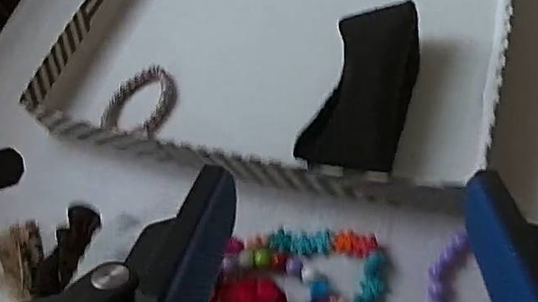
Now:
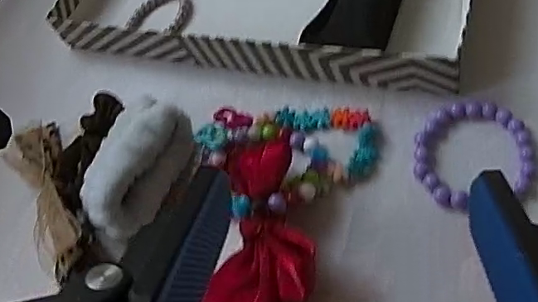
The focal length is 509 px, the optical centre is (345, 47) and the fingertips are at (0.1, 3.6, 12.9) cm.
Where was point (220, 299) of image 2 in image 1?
out of view
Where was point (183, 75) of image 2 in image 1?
[168, 177]
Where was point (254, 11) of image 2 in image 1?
[244, 102]
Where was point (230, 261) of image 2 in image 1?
out of view
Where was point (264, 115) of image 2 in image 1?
[256, 238]
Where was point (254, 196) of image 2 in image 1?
out of view
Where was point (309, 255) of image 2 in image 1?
out of view
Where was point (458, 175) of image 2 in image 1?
out of view
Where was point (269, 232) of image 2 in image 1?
out of view
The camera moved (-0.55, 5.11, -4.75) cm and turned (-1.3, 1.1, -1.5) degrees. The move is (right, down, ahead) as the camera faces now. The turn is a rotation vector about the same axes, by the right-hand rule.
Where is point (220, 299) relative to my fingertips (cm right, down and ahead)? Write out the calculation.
In image 1: out of view, so can't triangulate
Depth ~ 22.3 cm
Right of the camera ~ -6.1 cm
Down from the camera ~ 12.4 cm
From the fingertips = (right, down, depth) - fingertips = (-6.1, 12.4, 22.3) - (0.1, 3.6, 12.9) = (-6.2, 8.8, 9.4) cm
Between the fingers? no
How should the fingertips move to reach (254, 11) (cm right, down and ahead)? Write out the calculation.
In image 1: (244, 102)
Lens distortion: small
With the camera's turn undone = (244, 102) rotated by (1.3, -1.1, 1.5) degrees = (233, 88)
Parallax in y = 88 - 11 = 77 px
Pixels from centre = 88 - 47 = 41 px
Depth = (focal length * move down - pixels from centre * move ahead) / parallax = (509 * 5.11 - 41 * (-4.75)) / 77 = (2600.99 - (-194.75)) / 77 = 2795.74 / 77 = 36.3 cm
Right of the camera = (x - centre x) * depth / focal length = (254 - 345) * 36.3 / 509 = -6.5 cm
Down from the camera = (y - centre y) * depth / focal length = (11 - 47) * 36.3 / 509 = -2.6 cm
From the fingertips = (right, down, depth) - fingertips = (-6.5, -2.6, 36.3) - (0.1, 3.6, 12.9) = (-6.6, -6.2, 23.4) cm
Between the fingers? no
